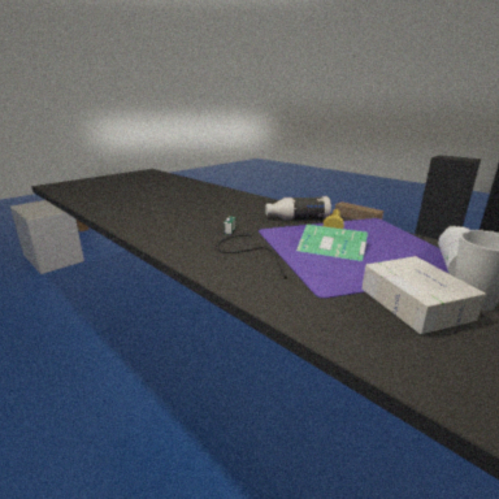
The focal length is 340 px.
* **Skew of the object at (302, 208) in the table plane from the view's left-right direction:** 7 degrees
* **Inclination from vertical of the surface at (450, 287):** 90 degrees
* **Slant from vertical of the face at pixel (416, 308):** 1 degree
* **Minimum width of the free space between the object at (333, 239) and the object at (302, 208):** 10.8 cm
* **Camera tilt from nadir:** 66 degrees
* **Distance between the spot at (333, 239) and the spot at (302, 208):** 17.8 cm
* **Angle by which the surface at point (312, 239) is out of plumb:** 71 degrees
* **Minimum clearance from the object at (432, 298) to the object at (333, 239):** 9.6 cm
